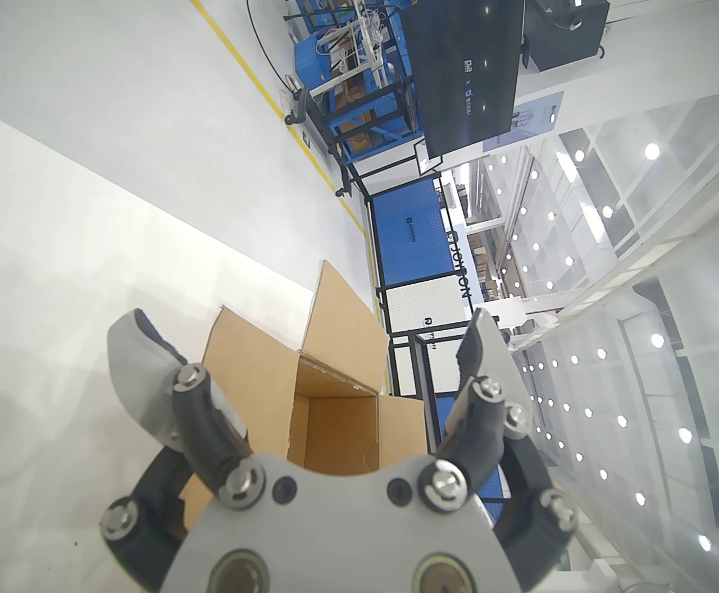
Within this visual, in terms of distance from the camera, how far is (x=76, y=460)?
21.8 cm

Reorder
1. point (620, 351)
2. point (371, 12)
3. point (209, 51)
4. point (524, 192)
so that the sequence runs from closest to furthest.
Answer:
point (209, 51) → point (371, 12) → point (620, 351) → point (524, 192)

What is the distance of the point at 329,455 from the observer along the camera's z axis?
1.271 feet

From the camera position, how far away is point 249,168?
1575mm

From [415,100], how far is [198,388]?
2.96 metres

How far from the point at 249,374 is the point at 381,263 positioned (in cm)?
348.0

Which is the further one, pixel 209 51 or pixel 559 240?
pixel 559 240

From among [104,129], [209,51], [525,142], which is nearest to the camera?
[104,129]

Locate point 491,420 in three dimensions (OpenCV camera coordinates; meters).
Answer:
(0.040, 0.033, 0.072)

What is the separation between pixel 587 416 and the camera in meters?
4.46

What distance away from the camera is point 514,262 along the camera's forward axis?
5.31m

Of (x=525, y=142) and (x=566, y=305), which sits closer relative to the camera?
(x=525, y=142)

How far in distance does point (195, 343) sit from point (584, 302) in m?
5.22

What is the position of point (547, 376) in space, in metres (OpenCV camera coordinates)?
(4.227, 1.558, 5.396)

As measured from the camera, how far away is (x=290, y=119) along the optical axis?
6.904 feet

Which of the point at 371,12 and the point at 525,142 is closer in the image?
the point at 371,12

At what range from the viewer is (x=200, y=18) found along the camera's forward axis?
1.39 m

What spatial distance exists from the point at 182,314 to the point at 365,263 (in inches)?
121.05

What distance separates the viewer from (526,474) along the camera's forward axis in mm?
69

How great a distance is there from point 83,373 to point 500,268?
6154 millimetres

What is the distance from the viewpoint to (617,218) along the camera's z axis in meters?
3.33

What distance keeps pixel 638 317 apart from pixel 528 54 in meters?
3.67

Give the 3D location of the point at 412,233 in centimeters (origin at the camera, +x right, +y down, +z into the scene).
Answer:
(88.9, -87.7, 350.0)
